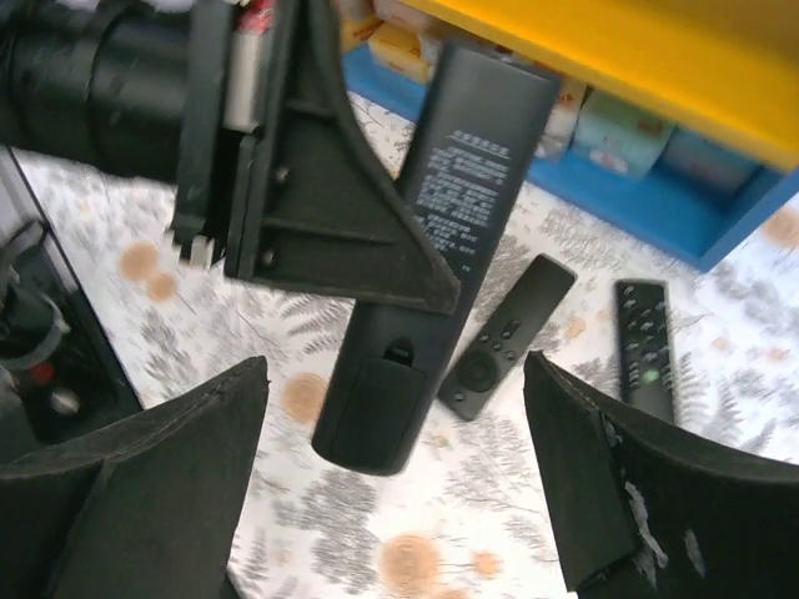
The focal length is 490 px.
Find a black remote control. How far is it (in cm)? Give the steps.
Position in the image: (506, 337)
Edges: (452, 409), (559, 265)
Size in the image = sqrt((559 - 452)^2 + (409 - 265)^2) = 179 px
True size: about 14.8 cm
Distance from the camera = focal length * true size / size in the image = 490 * 14.8 / 179 = 40.5 cm
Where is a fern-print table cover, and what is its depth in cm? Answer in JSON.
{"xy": [451, 529], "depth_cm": 35.1}
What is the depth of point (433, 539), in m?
0.350
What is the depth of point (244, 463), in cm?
12.6
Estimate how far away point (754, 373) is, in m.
0.370
